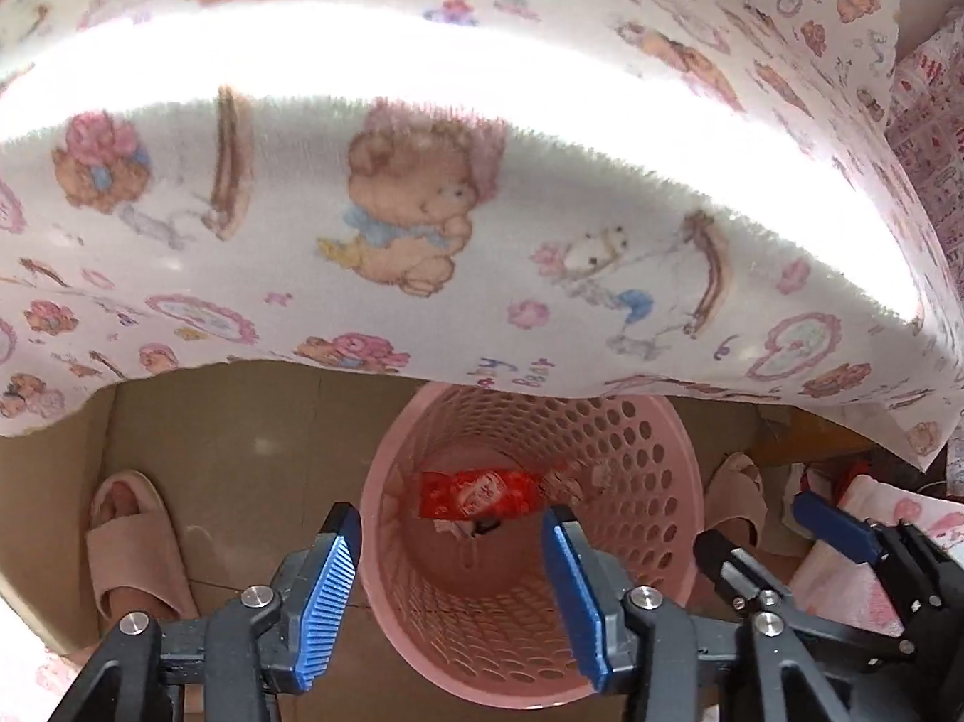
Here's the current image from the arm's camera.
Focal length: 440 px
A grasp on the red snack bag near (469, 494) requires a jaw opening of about 52 mm.
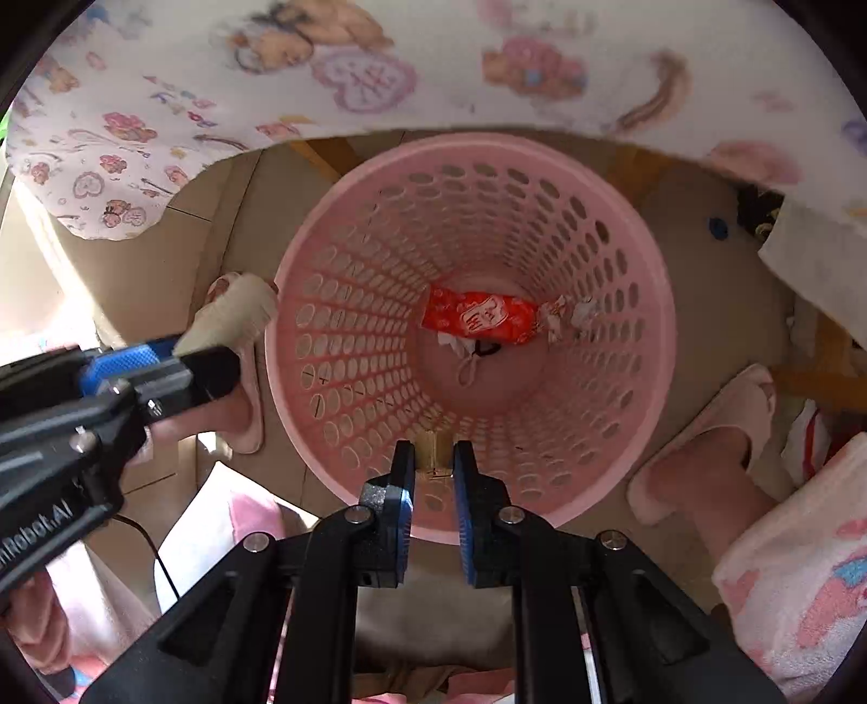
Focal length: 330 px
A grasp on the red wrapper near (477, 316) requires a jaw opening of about 51 mm.
